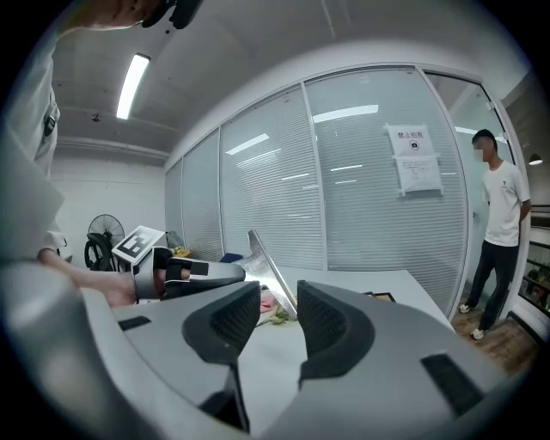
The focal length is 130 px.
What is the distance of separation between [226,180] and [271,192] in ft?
2.05

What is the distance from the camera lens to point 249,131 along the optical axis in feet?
3.88

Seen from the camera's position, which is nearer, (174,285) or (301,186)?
(174,285)

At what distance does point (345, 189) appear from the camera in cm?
80.8

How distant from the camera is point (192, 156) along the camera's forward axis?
1786mm

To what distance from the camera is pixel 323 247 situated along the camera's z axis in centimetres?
87.8

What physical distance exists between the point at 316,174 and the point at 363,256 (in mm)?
653

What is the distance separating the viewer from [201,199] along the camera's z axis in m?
1.64

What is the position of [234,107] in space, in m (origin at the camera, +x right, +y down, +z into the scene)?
(-0.553, -1.411, 1.290)

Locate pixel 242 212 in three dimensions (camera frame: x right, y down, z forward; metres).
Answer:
(-0.348, -0.071, 1.250)

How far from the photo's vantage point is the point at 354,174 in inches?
30.42

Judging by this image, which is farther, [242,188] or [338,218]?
[242,188]

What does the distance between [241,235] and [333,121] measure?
1290mm

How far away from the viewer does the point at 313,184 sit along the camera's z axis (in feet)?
2.98

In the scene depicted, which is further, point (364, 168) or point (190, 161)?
point (190, 161)

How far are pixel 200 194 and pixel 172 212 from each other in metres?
1.29

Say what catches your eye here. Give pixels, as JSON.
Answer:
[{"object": "person", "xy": [503, 215]}]

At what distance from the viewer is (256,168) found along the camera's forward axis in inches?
45.21
